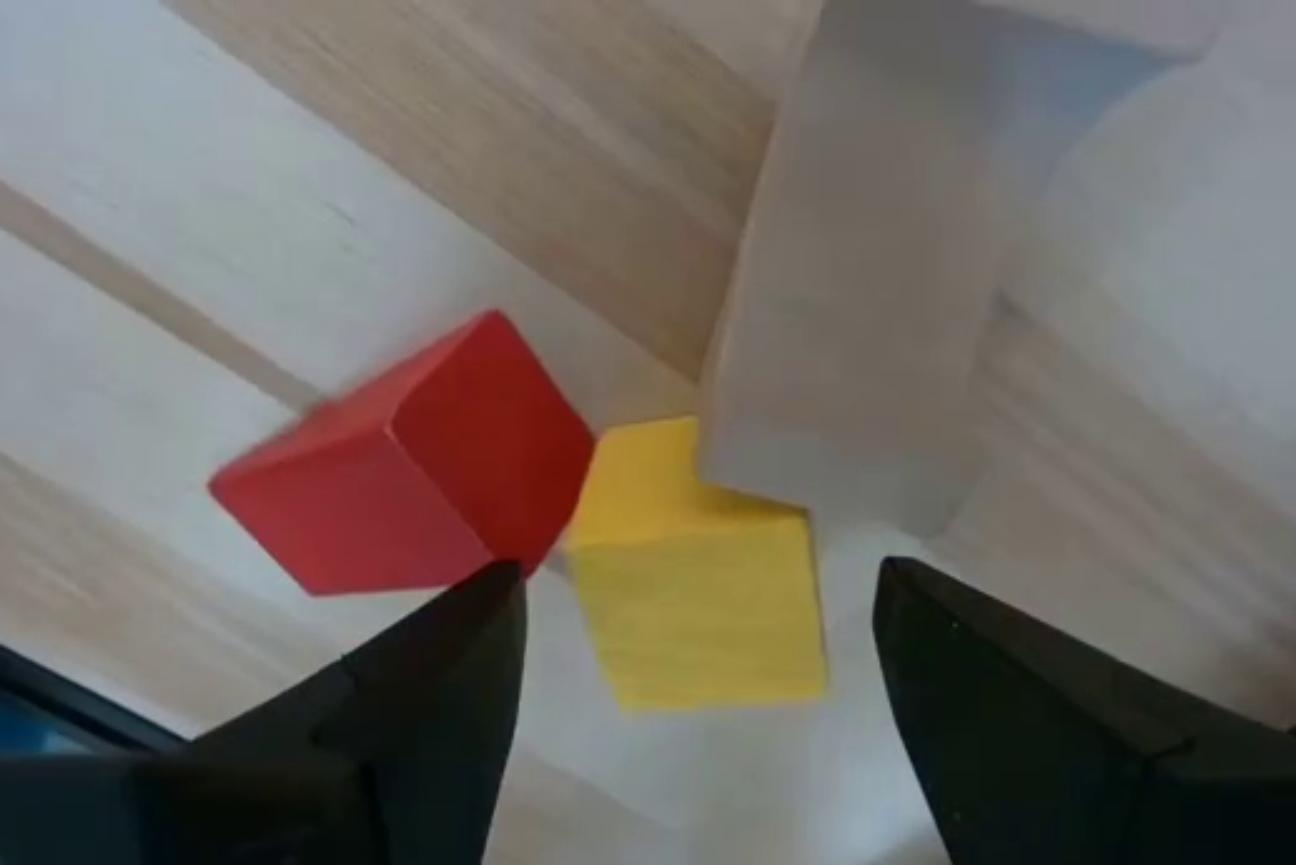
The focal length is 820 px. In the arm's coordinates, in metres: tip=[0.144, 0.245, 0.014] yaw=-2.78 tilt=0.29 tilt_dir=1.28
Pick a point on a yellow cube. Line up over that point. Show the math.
Yellow cube: pixel (693, 595)
Spot straight below the gripper: (706, 594)
Error right in the image ≈ -0.002 m
Error up in the image ≈ 0.006 m
Image right, in the arm's axes = (cos(yaw), sin(yaw)) = (cos(-2.78), sin(-2.78)) = (-0.935, -0.354)
Image up, in the arm's axes = (-sin(yaw), cos(yaw)) = (0.354, -0.935)
Move = error right * image right + error up * image up = -0.002 * (-0.935, -0.354) + 0.006 * (0.354, -0.935) = (0.004, -0.005) m
New position = tip + move = (0.144, 0.245) + (0.004, -0.005) = (0.148, 0.240) m
Length of the move = sqrt(0.004^2 + (-0.005)^2) = 0.006 m
Already lined up (within 0.02 m)? 0.006 < 0.02, so yes
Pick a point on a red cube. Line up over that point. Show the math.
Red cube: pixel (407, 457)
Spot straight below the gripper: (706, 594)
Error right in the image ≈ -0.038 m
Error up in the image ≈ 0.020 m
Image right, in the arm's axes = (cos(yaw), sin(yaw)) = (cos(-2.78), sin(-2.78)) = (-0.935, -0.354)
Image up, in the arm's axes = (-sin(yaw), cos(yaw)) = (0.354, -0.935)
Move = error right * image right + error up * image up = -0.038 * (-0.935, -0.354) + 0.020 * (0.354, -0.935) = (0.043, -0.005) m
New position = tip + move = (0.144, 0.245) + (0.043, -0.005) = (0.187, 0.240) m
Length of the move = sqrt(0.043^2 + (-0.005)^2) = 0.043 m
Already lined up (within 0.02 m)? 0.043 >= 0.02, so no
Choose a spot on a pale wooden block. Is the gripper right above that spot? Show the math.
Pale wooden block: pixel (883, 277)
Spot straight below the gripper: (706, 594)
Error right in the image ≈ 0.015 m
Error up in the image ≈ 0.043 m
Image right, in the arm's axes = (cos(yaw), sin(yaw)) = (cos(-2.78), sin(-2.78)) = (-0.935, -0.354)
Image up, in the arm's axes = (-sin(yaw), cos(yaw)) = (0.354, -0.935)
Move = error right * image right + error up * image up = 0.015 * (-0.935, -0.354) + 0.043 * (0.354, -0.935) = (0.001, -0.046) m
New position = tip + move = (0.144, 0.245) + (0.001, -0.046) = (0.145, 0.199) m
Length of the move = sqrt(0.001^2 + (-0.046)^2) = 0.046 m
Lined up (within 0.02 m)? 0.046 >= 0.02, so no
